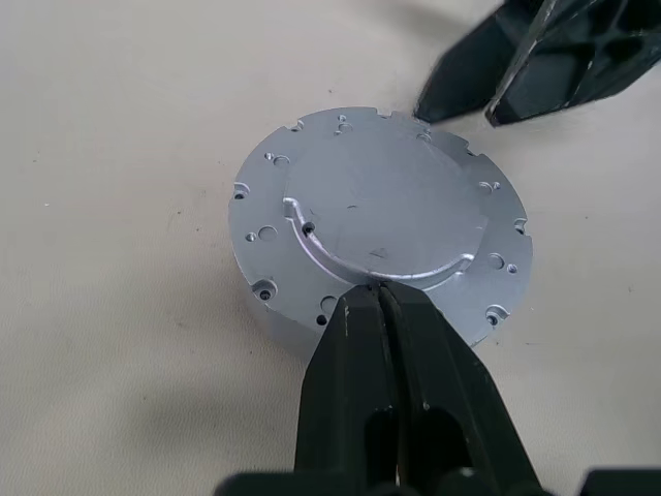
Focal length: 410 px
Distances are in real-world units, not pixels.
Prompt: What's the spatial distance between pixel (x=43, y=436) and pixel (x=69, y=277)?
Response: ~4.4 cm

Prompt: Say the depth of pixel (x=57, y=155).
Response: ~14.1 cm

Prompt: How much extra depth does pixel (x=88, y=410) have over pixel (x=417, y=376)?
Response: ~4.2 cm

Prompt: What distance separates pixel (x=69, y=277) from the camera?
Response: ~12.1 cm

Prompt: how far away is pixel (x=233, y=442) from the camera in this shot
Response: ~10.6 cm

